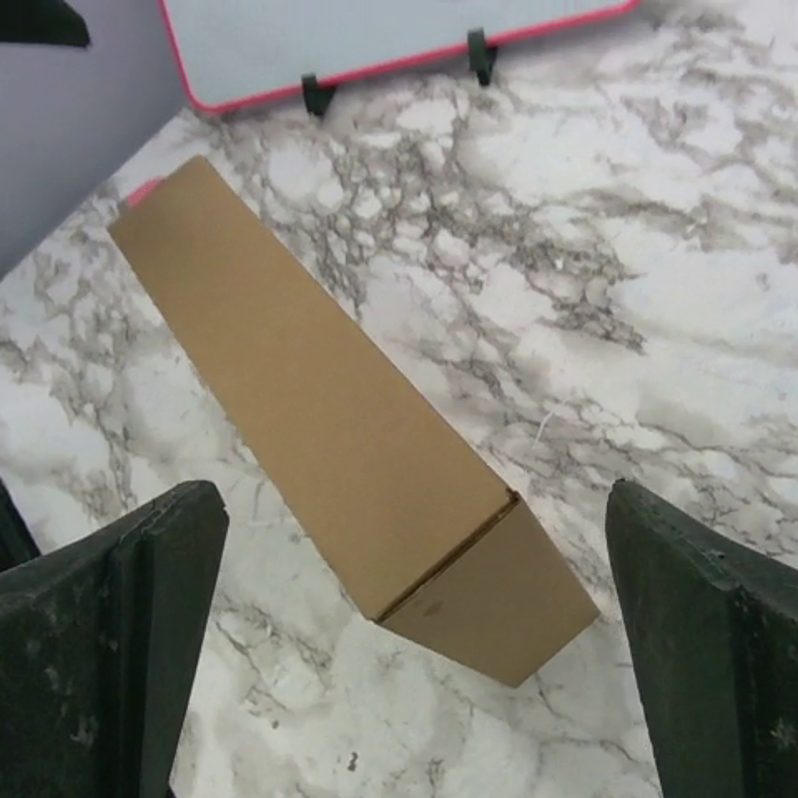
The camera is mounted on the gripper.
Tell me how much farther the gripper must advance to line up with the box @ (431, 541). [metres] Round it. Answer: Approx. 0.03 metres.
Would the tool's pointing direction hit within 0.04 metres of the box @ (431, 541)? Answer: No.
